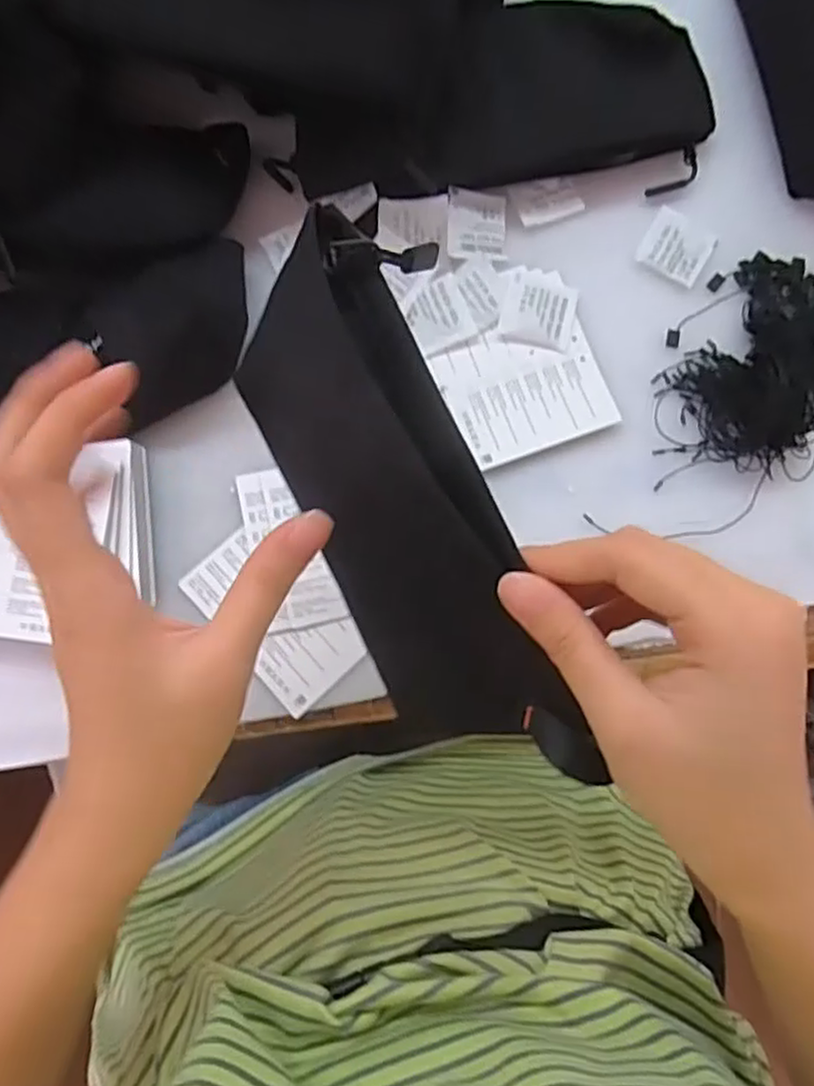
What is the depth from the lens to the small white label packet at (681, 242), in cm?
41.1
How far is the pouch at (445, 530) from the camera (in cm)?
24.6
